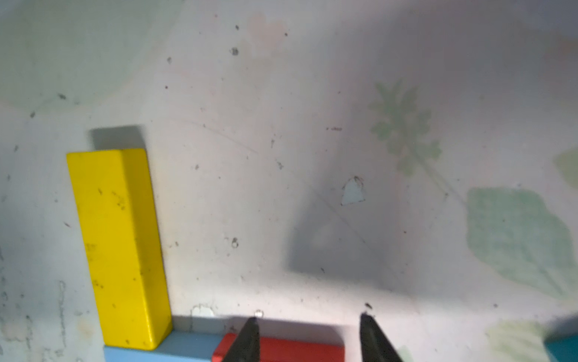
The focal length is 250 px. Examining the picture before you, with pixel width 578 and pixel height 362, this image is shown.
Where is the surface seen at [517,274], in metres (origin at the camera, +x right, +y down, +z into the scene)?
(0.091, 0.035, 0.095)

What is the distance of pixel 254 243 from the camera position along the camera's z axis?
4.65 inches

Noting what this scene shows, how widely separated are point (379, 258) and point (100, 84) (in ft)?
0.489

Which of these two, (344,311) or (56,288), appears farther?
(56,288)

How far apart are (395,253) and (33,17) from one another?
19.7 centimetres

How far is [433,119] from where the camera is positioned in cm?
9.3

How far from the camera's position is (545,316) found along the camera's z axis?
0.095 metres

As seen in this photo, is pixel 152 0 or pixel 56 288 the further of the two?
pixel 56 288

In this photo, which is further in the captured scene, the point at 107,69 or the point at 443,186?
the point at 107,69

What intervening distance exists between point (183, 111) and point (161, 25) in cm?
3.5

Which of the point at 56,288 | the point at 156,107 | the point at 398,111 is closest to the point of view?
the point at 398,111

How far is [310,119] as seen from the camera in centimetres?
10.4

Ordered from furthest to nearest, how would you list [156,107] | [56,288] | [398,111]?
[56,288] > [156,107] > [398,111]

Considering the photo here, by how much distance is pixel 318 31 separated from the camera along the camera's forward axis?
0.098 meters

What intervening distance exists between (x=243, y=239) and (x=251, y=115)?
53mm

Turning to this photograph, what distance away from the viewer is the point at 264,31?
10.2 centimetres

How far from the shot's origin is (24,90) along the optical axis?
0.442 feet

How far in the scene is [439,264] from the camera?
0.332 feet

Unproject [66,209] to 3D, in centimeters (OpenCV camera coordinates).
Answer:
(-12.0, 1.4, 14.2)

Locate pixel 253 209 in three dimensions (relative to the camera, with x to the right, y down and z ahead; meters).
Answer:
(-0.016, 0.012, 0.116)

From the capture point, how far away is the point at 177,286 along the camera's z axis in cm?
13.1

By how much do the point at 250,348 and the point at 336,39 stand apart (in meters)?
0.106
